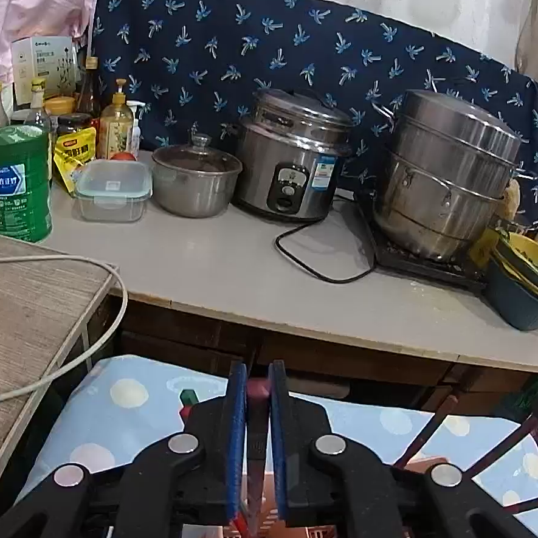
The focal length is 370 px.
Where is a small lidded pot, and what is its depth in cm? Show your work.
Location: (194, 179)
Opposite edges: (152, 156), (232, 196)
Size in pixels = √((232 - 152)² + (196 - 156)²) = 89 px
Physical size ≈ 18.2 cm
Distance = focal length × physical size / size in pixels = 370 × 18.2 / 89 = 75.7 cm
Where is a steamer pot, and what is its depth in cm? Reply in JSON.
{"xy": [448, 171], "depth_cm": 61.8}
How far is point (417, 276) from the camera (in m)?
0.745
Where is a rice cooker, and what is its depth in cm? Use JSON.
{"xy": [290, 159], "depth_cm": 71.9}
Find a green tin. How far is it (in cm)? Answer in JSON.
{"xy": [17, 182], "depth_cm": 47.9}
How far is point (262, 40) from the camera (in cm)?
82.6
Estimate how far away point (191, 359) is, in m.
0.738
